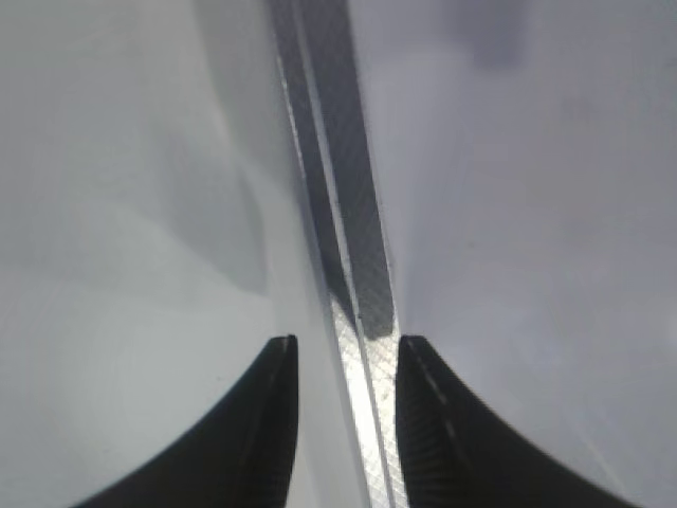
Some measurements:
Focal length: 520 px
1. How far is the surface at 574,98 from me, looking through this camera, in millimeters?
143 mm
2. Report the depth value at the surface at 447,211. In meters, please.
0.151 m
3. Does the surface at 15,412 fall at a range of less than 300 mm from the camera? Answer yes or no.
yes
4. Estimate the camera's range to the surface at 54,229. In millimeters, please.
146 mm
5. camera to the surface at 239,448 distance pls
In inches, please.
2.9 in
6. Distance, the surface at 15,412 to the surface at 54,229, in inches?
2.5 in
